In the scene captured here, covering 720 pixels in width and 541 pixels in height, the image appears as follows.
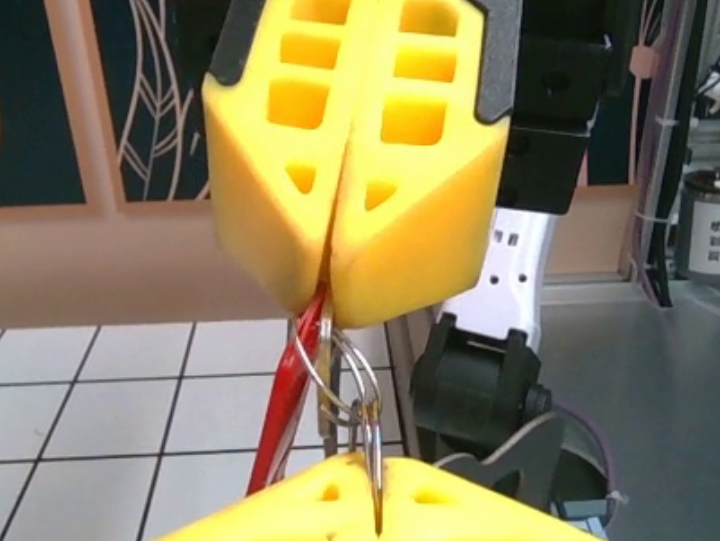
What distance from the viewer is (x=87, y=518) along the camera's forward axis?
53.2cm

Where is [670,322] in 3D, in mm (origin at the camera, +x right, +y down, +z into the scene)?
(322, 54, 735)

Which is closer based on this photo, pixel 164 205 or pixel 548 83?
pixel 548 83

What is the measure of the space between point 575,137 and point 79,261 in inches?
28.18

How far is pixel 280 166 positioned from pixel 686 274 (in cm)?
77.4

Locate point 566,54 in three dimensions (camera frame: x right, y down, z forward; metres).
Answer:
(0.047, -0.049, 0.158)

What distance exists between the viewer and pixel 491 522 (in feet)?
0.245

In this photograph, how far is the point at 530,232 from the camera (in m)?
0.467

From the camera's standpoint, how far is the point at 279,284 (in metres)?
0.112

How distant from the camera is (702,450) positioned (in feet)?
1.900

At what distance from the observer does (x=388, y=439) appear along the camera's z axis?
23.60 inches

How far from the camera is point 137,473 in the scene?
0.570m

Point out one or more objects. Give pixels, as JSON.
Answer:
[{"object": "red-tagged key", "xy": [288, 403]}, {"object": "thin wire keyring", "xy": [360, 374]}]

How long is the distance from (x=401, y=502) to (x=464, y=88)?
6.6 centimetres

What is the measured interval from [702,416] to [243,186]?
607 mm

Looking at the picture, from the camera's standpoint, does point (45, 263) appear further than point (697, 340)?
Yes

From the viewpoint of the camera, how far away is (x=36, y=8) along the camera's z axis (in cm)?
65.7

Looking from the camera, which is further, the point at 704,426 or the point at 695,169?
the point at 695,169
